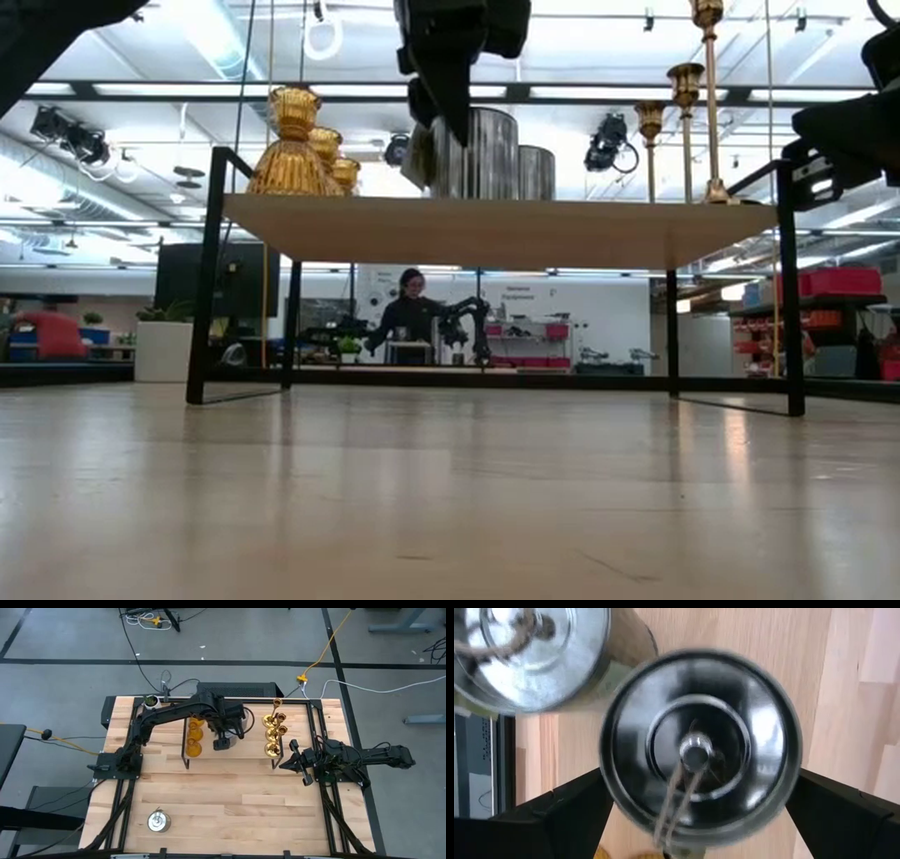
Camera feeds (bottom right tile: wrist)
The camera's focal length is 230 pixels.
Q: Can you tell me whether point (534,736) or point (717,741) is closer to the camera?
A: point (717,741)
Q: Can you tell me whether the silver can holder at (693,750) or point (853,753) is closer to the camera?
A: silver can holder at (693,750)
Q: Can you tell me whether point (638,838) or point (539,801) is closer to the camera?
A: point (539,801)
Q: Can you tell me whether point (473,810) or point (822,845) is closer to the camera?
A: point (822,845)
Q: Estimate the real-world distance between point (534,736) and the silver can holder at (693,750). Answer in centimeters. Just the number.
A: 34.2
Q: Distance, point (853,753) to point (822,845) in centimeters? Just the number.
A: 29.2
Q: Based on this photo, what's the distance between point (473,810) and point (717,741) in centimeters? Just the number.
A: 180.0
